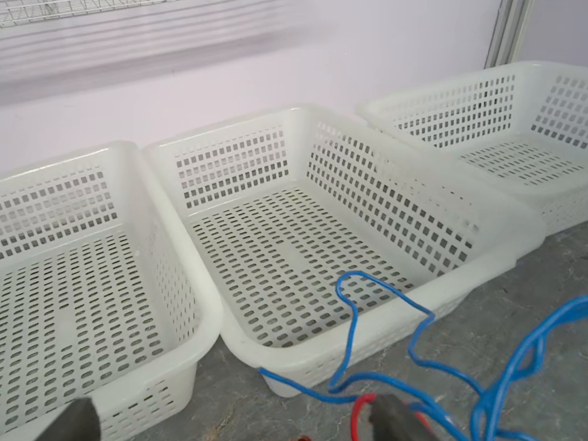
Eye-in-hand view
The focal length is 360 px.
Which is more close to camera, the spot at 456,131 or the spot at 536,286?
[1] the spot at 456,131
[2] the spot at 536,286
2
Which is more close to camera, the spot at 239,9 or the spot at 441,152?
[1] the spot at 239,9
[2] the spot at 441,152
2
Which is more close to camera, the spot at 11,302 or the spot at 506,167?
[1] the spot at 506,167
[2] the spot at 11,302
2
depth from camera for the spot at 412,78
[1] 1392 millimeters
[2] 736 millimeters
2
How far from the spot at 412,78 is the spot at 506,167?
[1] 432 millimeters
[2] 247 millimeters
2
